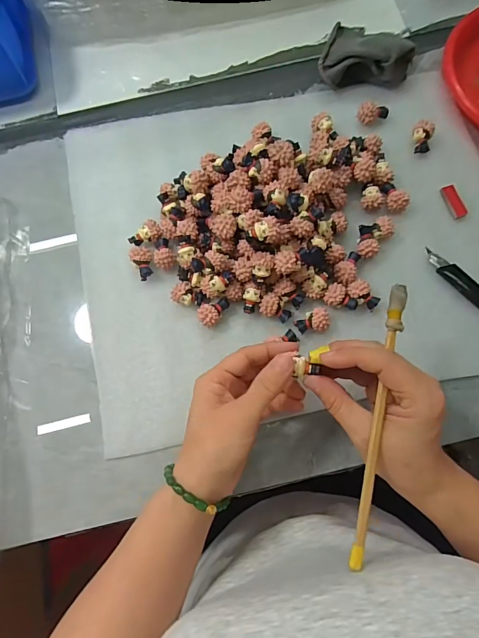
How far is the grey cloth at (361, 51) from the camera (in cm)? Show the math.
Opposite edges: (320, 56), (414, 56)
Real span across the line of sight ≈ 9.5 cm
Span in pixels = 414 - 320 = 94 px
Focal length ≈ 390 px
Distance from the camera = focal length · real span / span in pixels = 390 · 9.5 / 94 = 39.4 cm
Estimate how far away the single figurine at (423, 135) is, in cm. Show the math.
Opposite edges: (426, 120), (417, 154)
Real span across the line of sight ≈ 3.4 cm
Span in pixels = √((426 - 417)² + (154 - 120)²) = 35 px
Distance from the camera = focal length · real span / span in pixels = 390 · 3.4 / 35 = 37.9 cm
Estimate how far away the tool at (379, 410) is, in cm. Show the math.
Opposite edges: (400, 285), (355, 572)
Real span across the line of sight ≈ 18.9 cm
Span in pixels = √((400 - 355)² + (572 - 285)²) = 291 px
Distance from the camera = focal length · real span / span in pixels = 390 · 18.9 / 291 = 25.3 cm
